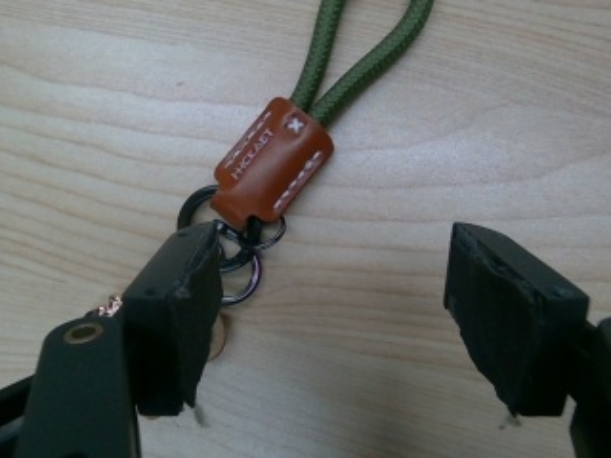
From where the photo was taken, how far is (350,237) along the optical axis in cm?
13.2

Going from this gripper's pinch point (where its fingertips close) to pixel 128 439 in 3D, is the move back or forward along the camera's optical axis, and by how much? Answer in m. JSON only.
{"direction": "back", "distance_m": 0.064}

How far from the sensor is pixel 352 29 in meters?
0.13

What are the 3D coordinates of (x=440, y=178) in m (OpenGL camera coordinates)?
(0.042, 0.016, -0.130)

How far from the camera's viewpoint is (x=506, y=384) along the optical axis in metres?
0.07

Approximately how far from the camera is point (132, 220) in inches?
5.43

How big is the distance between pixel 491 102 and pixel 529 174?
2.5cm

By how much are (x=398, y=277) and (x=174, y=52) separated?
10.4 cm

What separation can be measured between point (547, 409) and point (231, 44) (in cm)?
13.0

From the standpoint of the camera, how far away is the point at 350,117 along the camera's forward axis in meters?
0.13

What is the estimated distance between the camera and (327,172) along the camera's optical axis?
13.2cm

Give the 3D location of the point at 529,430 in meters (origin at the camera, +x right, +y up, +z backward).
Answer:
(0.068, -0.061, -0.126)

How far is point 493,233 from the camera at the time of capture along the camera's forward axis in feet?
0.30

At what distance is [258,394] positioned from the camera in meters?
0.13

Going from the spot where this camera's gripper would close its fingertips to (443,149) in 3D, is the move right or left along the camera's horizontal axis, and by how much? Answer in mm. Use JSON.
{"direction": "right", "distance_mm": 36}

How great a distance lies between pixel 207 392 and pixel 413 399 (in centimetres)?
6.6

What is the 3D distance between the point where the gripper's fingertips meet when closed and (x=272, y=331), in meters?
0.04

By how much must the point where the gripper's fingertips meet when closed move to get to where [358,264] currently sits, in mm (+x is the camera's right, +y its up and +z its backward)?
(9, -5, -19)

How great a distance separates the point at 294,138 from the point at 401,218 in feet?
0.14

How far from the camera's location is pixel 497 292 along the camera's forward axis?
7.7cm

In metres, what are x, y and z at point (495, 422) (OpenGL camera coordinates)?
(0.058, -0.059, -0.127)

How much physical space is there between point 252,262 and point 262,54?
0.222ft
